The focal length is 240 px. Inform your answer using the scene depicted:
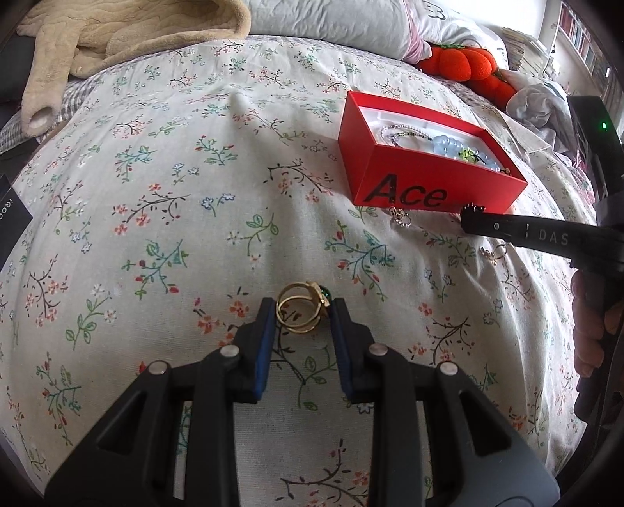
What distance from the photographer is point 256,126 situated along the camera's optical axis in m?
0.204

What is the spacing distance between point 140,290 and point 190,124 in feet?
0.601

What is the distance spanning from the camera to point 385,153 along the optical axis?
0.453ft

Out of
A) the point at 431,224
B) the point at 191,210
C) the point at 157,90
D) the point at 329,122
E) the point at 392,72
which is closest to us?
the point at 191,210

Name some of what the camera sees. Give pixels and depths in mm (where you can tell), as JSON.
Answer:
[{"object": "floral bedspread", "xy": [163, 202], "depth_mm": 150}, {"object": "gold ring", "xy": [302, 310]}]

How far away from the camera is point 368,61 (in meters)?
0.368

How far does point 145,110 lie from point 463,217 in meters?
0.374

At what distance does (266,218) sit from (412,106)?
180mm

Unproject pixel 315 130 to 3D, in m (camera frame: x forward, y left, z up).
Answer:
(0.223, -0.014, 0.116)

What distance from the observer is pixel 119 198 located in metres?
0.145

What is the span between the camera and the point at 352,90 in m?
0.342

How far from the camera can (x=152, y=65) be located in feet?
0.993

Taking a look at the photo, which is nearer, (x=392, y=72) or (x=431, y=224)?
(x=431, y=224)

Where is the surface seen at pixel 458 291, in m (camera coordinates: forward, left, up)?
(0.146, -0.115, -0.034)

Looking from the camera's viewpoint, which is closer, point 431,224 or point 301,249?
point 301,249

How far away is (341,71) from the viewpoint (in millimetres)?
350

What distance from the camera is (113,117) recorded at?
0.711ft

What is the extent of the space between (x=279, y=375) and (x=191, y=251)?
0.286 feet
